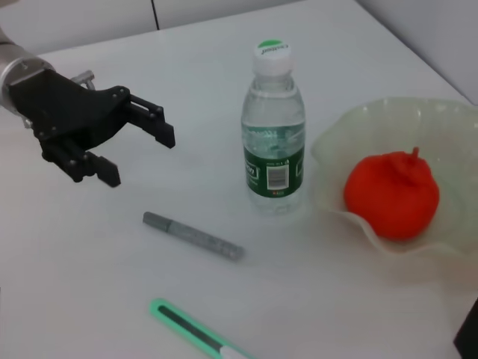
Next, the distance between the glue stick near (192, 236) and the bottle near (274, 135). Use cm.
about 13.2 cm
What's the camera depth reading for the bottle? Use cm.
about 40.6 cm
Tell me how wide the bottle is. Use cm.
about 5.8 cm
Estimate how far from the lens the glue stick is. Use cm.
about 45.1 cm
